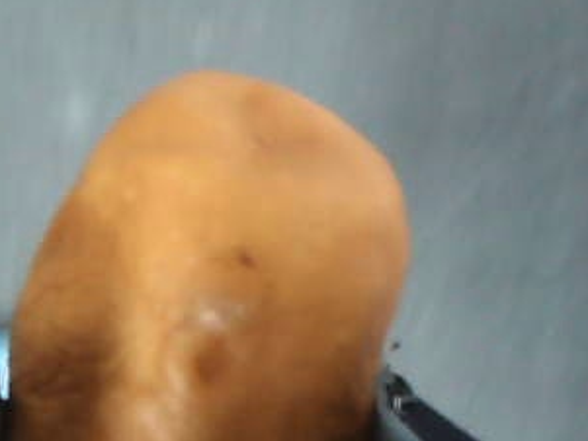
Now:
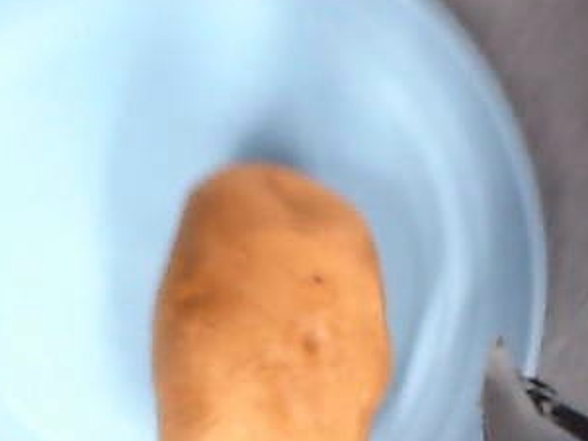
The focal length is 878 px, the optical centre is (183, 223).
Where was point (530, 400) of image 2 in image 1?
on the gripper
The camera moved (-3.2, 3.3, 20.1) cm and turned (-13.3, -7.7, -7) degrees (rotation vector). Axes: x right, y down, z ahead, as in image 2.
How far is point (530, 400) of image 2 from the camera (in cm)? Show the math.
Same point in image 1: it moves with the camera, so can't triangulate
Depth: about 12.1 cm
